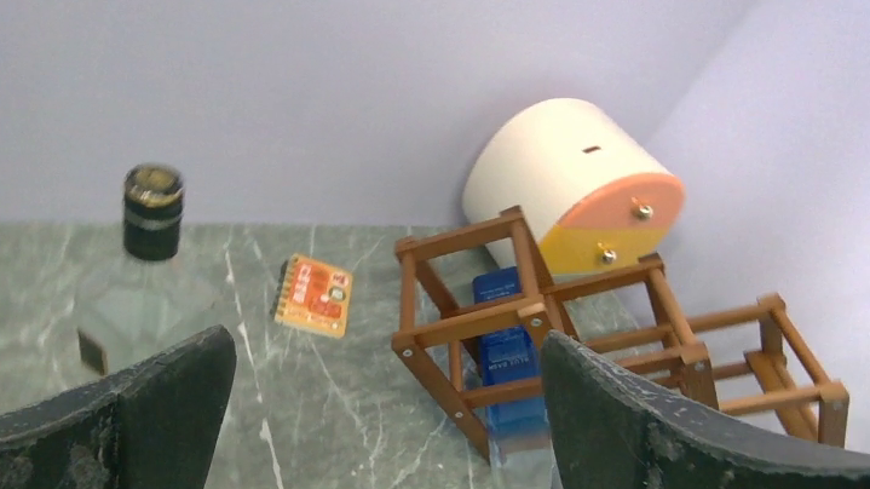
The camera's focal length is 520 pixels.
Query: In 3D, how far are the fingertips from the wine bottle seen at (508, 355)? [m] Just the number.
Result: 0.416
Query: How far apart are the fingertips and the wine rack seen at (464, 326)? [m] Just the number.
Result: 0.264
